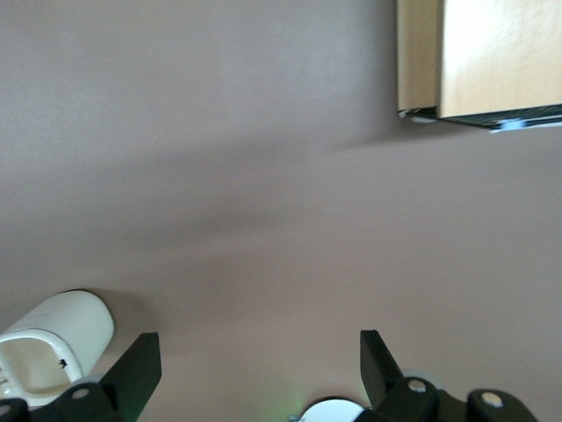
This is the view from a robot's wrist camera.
Prompt: Which object, the surface at (426, 365) or the surface at (246, 86), has more distance to the camera?
Response: The surface at (426, 365) is the more distant one.

Prompt: How far does the surface at (103, 251) sit from the surface at (246, 86)? (in cm)
Response: roughly 37.3cm

Prompt: how far the surface at (154, 272) from the surface at (369, 153)
(in cm)
Response: About 42.1cm apart.

Prompt: Estimate how far from the lens the surface at (369, 153) is. (in cm)
Response: Close to 53.1cm.

Prompt: Give me the depth of the surface at (398, 243). (in cm)
Response: Estimated at 57.8cm.

Prompt: The surface at (270, 267) is how far from the camera? (in cm)
Response: Its depth is about 59.4cm.

